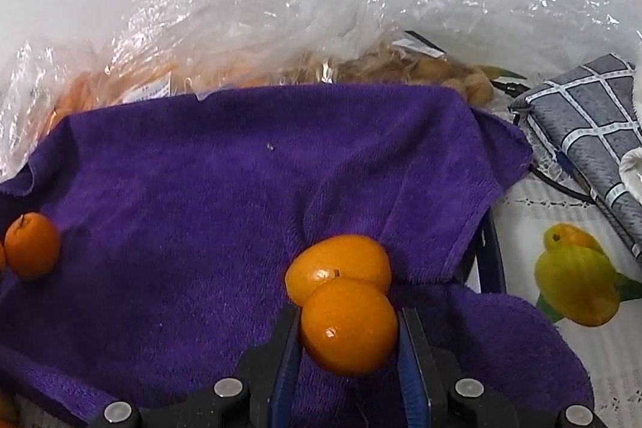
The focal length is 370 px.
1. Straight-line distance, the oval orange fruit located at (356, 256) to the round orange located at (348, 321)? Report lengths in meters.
0.037 m
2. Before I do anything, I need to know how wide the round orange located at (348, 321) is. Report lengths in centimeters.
2.9 cm
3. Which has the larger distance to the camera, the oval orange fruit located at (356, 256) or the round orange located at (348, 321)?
the oval orange fruit
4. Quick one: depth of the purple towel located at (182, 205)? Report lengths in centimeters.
20.6 cm
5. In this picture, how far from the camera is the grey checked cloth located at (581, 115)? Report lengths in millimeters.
188 mm
